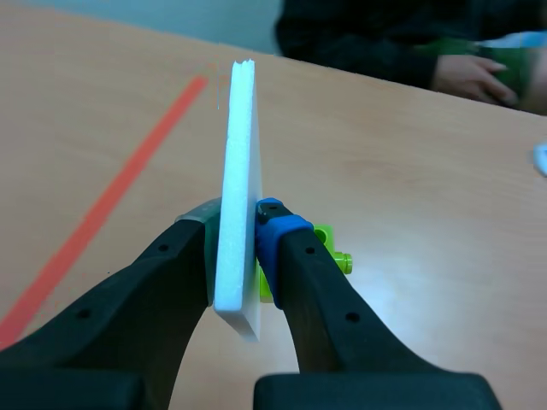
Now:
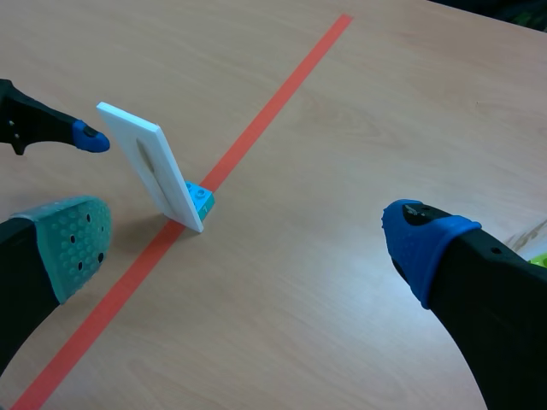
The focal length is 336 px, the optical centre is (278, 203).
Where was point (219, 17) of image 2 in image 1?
[47, 90]
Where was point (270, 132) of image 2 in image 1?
[108, 228]
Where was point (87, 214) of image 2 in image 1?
on the gripper
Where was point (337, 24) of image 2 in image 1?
[189, 88]
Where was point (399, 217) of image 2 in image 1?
on the gripper
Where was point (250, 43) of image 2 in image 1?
[86, 117]
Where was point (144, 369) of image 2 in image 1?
out of view
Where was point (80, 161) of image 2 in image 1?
out of view
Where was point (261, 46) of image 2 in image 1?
[99, 120]
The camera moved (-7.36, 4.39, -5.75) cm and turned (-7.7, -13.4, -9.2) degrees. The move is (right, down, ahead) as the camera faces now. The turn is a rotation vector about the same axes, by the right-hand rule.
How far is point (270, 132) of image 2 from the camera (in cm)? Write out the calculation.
In image 1: (108, 228)
Lens distortion: small
With the camera's turn undone = (108, 228) rotated by (7.7, 13.4, 9.2) degrees = (199, 163)
Shift in x = 199 - 270 = -71 px
Pixels from centre = 199 - 278 = -79 px
Depth = (focal length * move right - pixels from centre * move ahead) / shift = (336 * (-7.36) - (-79) * (-5.75)) / (-71) = (-2472.96 - 454.25) / (-71) = -2927.21 / (-71) = 41.2 cm
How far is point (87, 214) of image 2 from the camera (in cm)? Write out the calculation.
In image 1: it moves with the camera, so can't triangulate
Depth by eye ~ 9.9 cm
